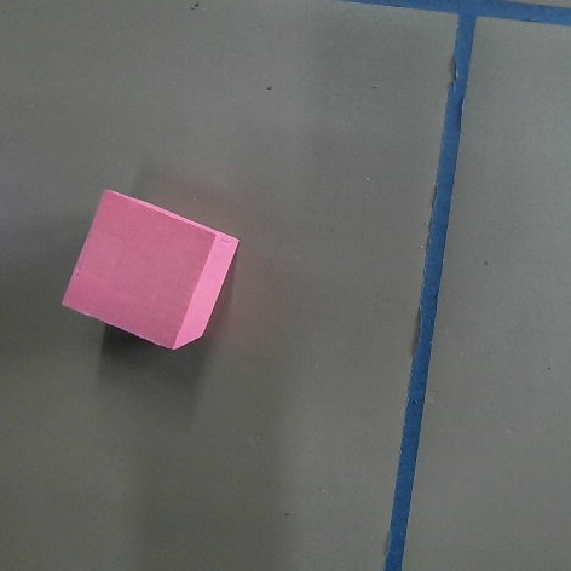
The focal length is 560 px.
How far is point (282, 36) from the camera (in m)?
0.327
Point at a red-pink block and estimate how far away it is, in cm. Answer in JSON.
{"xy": [149, 269], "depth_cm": 27.3}
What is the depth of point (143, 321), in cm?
27.4
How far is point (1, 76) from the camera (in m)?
0.333
